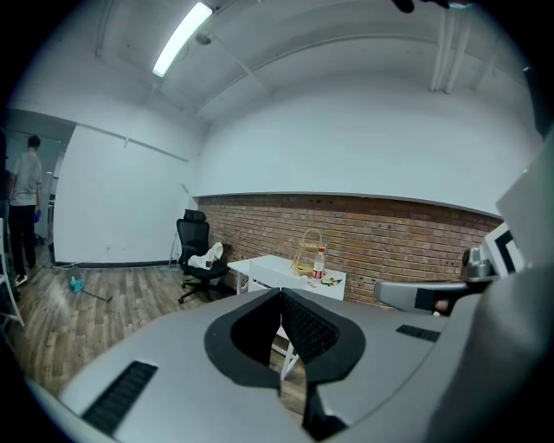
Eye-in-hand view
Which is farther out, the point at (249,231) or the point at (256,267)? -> The point at (249,231)
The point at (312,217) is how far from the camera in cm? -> Around 121.6 centimeters
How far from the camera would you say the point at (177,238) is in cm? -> Around 216.0 centimeters
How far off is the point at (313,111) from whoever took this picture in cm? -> Around 114.1 centimeters
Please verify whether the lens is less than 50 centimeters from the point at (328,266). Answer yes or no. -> No
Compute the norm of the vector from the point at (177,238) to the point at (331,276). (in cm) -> Around 268.6 centimeters
